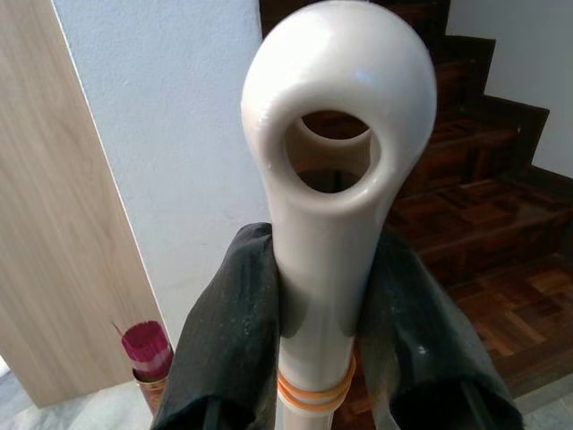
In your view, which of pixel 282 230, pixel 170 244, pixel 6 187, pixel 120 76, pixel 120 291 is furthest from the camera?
pixel 120 291

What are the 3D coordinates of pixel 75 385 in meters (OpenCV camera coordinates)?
(-0.540, 0.434, 0.913)

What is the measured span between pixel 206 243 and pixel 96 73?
0.166 metres

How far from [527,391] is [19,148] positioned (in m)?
1.105

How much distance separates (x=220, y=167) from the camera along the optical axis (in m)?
0.317

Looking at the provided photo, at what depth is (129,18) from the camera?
24.9 centimetres

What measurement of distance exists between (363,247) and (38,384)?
109.9cm

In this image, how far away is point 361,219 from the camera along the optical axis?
0.062 m

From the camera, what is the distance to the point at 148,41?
0.851 feet

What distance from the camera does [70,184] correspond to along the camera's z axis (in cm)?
70.0

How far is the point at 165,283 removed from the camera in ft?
1.162

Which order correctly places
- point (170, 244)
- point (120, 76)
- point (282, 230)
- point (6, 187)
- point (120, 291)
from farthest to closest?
point (120, 291) → point (6, 187) → point (170, 244) → point (120, 76) → point (282, 230)

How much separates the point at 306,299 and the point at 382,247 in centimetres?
1.9

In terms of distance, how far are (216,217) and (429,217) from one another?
2.348 ft

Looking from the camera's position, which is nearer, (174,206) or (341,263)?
(341,263)

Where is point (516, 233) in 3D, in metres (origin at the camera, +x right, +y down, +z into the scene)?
(0.544, 0.048, 0.874)

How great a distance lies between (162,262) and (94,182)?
0.468 m

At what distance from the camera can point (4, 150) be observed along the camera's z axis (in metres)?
0.636

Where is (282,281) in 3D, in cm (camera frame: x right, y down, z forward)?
(-0.2, 1.4, 7.6)

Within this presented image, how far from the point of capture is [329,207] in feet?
0.198

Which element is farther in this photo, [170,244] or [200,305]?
[170,244]

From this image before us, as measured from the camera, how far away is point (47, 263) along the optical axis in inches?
29.85
